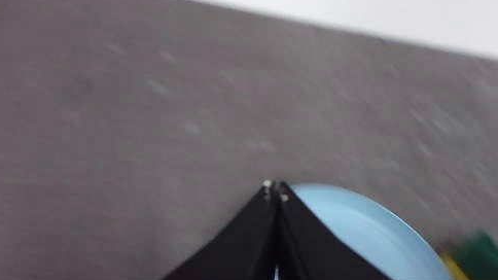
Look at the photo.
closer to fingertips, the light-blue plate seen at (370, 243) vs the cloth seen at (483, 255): light-blue plate
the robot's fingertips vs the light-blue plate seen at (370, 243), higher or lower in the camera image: higher
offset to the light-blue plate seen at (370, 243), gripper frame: right: 93 mm; down: 215 mm; forward: 265 mm
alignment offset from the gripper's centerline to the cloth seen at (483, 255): right: 210 mm; down: 239 mm
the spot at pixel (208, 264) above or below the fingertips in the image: below
